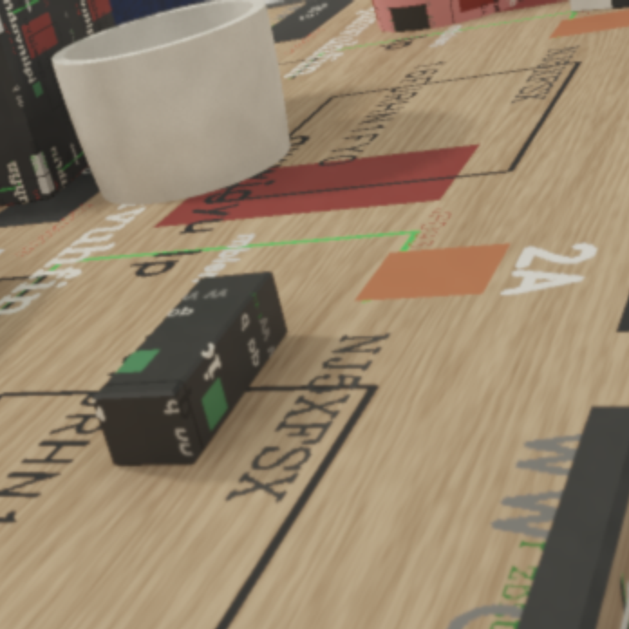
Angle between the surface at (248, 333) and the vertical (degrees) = 0
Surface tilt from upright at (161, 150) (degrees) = 5
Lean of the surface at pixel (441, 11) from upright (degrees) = 4
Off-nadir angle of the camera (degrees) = 67
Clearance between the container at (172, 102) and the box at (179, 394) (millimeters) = 135
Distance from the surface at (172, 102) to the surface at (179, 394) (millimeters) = 198
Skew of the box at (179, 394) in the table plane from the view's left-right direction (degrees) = 72
